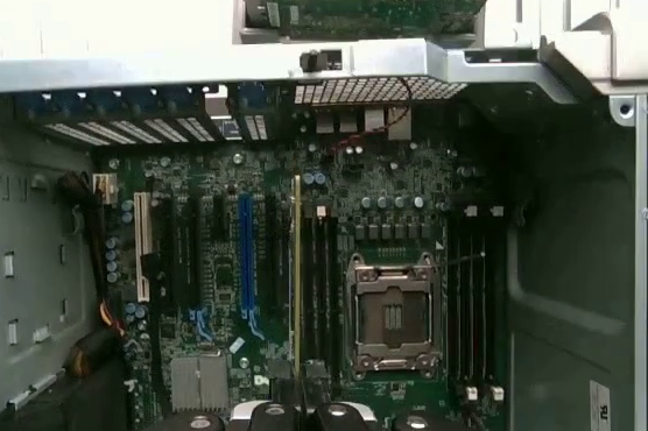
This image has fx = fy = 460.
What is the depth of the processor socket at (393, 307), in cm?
37.2
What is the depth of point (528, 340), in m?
0.338
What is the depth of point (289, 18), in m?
0.323
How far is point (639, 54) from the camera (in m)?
0.212
